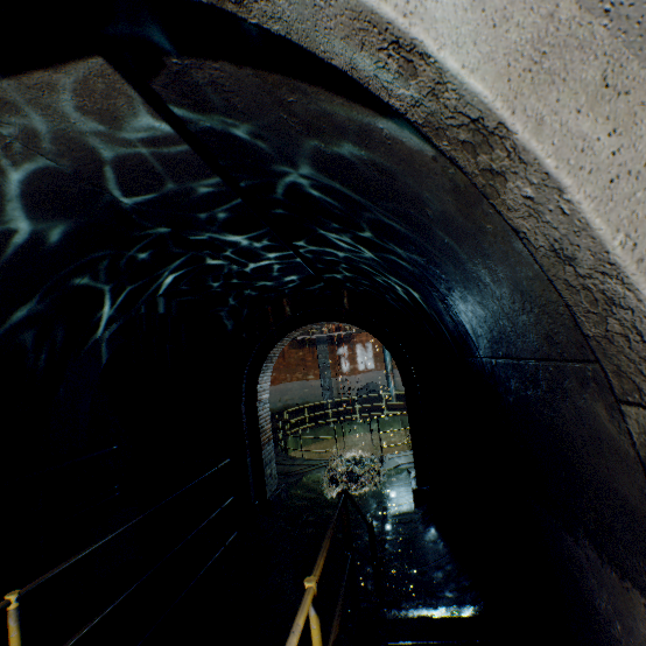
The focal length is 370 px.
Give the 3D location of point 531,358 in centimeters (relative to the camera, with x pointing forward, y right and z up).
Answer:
(188, 109, -19)

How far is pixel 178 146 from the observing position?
235cm

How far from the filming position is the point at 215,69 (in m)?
1.80

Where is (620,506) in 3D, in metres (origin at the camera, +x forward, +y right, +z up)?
(1.34, 1.15, -0.71)

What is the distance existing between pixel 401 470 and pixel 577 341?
944 cm

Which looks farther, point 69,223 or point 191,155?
point 69,223

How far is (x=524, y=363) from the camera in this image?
79.1 inches

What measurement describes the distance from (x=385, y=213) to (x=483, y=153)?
5.86ft

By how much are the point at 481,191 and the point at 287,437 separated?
1681 cm

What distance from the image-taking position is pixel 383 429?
734 inches

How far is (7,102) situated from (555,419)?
3044mm

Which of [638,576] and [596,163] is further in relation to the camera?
[638,576]

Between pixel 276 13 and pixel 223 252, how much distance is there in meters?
3.57

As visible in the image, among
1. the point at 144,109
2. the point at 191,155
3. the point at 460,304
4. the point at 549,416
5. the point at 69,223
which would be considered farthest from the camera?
the point at 69,223

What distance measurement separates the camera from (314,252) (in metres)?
5.02

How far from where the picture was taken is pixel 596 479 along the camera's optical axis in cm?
150

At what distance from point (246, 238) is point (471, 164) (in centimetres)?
338

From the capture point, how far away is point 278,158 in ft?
8.31

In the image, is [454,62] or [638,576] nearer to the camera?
[454,62]

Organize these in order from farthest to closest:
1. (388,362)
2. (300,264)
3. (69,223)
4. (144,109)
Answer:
(388,362)
(300,264)
(69,223)
(144,109)

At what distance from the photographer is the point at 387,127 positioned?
5.12 feet

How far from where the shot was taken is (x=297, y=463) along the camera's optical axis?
39.1ft

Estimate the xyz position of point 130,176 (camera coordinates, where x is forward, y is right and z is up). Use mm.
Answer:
(2625, -1283, 965)
